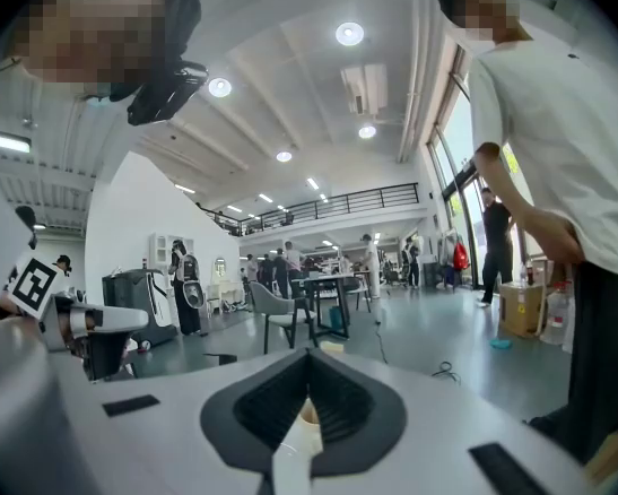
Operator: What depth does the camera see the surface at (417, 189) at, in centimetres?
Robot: 572.8 cm.
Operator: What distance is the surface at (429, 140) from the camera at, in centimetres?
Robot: 440.4 cm.
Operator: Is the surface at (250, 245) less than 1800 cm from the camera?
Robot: Yes.
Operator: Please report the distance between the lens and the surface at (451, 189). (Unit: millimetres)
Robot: 3742 mm.
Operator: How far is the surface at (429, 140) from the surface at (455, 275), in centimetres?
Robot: 435.4 cm.
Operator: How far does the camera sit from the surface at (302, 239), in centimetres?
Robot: 738.3 cm.
